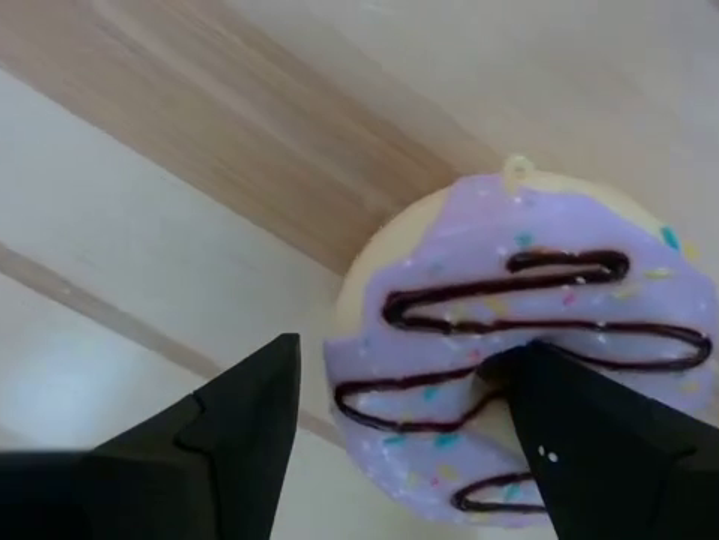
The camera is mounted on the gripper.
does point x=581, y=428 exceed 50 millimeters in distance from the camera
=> yep
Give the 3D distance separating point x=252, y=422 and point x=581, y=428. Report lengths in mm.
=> approx. 51 millimeters
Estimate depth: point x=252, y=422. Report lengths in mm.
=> approx. 70 millimeters
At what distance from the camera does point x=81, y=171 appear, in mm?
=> approx. 105 millimeters
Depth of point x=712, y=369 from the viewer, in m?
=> approx. 0.098 meters
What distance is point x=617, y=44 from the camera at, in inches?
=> approx. 3.9 inches
